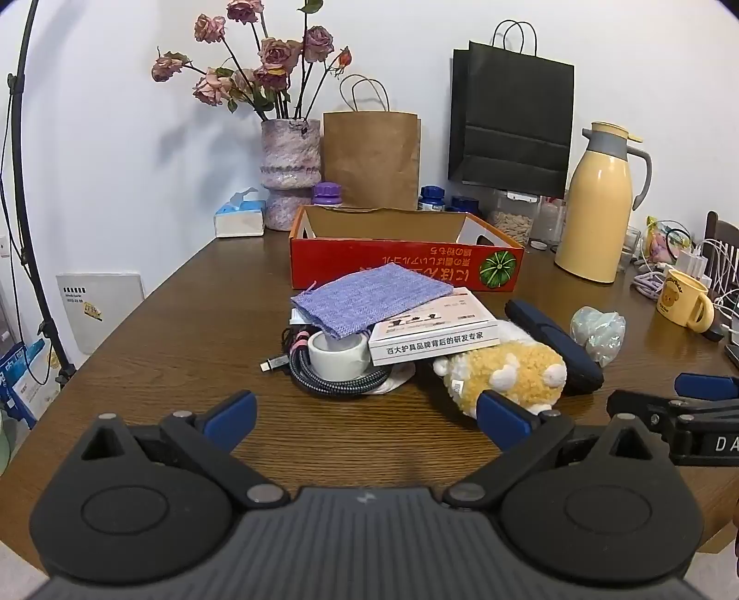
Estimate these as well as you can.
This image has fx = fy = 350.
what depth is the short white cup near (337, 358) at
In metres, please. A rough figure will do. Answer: roughly 0.27 metres
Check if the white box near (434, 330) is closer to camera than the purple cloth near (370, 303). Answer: yes
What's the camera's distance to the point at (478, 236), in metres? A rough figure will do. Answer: roughly 0.60 metres
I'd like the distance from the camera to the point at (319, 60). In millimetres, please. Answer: roughly 505 millimetres
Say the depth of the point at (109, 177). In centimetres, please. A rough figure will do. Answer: roughly 72 centimetres
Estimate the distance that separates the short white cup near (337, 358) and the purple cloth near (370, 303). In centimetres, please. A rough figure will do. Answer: roughly 8 centimetres
